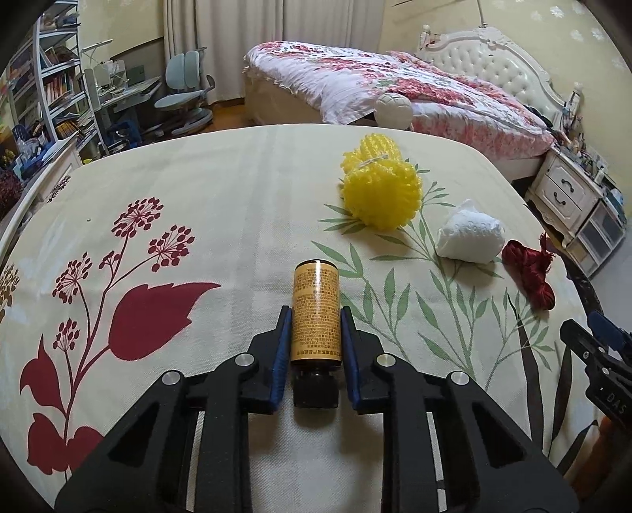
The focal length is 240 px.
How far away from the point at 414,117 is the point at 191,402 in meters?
0.68

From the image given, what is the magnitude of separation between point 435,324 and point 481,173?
0.812 feet

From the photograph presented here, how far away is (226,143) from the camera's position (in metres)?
0.26

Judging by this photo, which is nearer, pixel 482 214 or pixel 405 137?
pixel 482 214

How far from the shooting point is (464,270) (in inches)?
5.98

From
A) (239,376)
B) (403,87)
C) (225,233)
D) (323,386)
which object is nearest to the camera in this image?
(239,376)

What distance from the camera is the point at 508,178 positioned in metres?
1.03

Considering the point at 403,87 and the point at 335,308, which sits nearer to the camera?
the point at 335,308

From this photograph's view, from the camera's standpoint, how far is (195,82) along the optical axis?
1.61 meters

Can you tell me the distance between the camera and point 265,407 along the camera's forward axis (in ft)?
0.20

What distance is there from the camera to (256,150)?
9.66 inches

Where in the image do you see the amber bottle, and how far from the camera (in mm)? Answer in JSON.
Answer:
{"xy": [315, 312], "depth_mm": 103}

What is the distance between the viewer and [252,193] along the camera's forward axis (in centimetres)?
19.3

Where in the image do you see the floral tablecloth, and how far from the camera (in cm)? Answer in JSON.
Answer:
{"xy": [237, 190], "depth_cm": 19.7}

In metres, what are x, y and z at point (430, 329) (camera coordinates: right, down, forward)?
(0.065, 0.042, 0.124)

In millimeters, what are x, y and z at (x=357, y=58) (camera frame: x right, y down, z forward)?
(221, -1076, 1005)

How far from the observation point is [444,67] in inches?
68.45

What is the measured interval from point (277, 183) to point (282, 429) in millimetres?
182

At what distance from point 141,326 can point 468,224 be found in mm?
212
